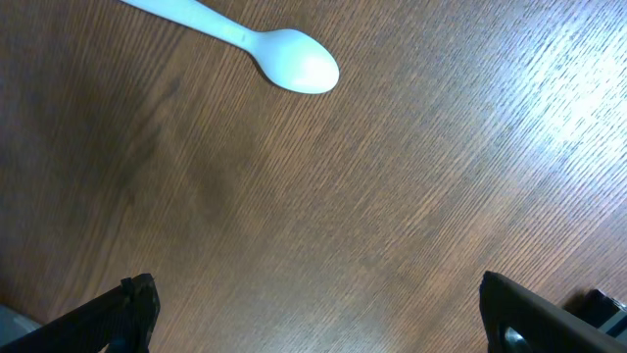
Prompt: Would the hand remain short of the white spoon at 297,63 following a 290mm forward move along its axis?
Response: no

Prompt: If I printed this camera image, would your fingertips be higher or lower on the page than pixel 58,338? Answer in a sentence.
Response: In the camera image, the fingertips appear higher than pixel 58,338.

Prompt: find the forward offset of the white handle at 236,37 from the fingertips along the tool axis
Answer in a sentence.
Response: The forward distance from the fingertips along the gripper's axis to the white handle at 236,37 is 14.1cm.

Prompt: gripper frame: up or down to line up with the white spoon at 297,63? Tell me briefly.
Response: Go up.

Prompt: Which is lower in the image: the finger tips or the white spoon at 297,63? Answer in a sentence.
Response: In the image, the finger tips appear lower than the white spoon at 297,63.

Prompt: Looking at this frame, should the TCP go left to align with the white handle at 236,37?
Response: yes

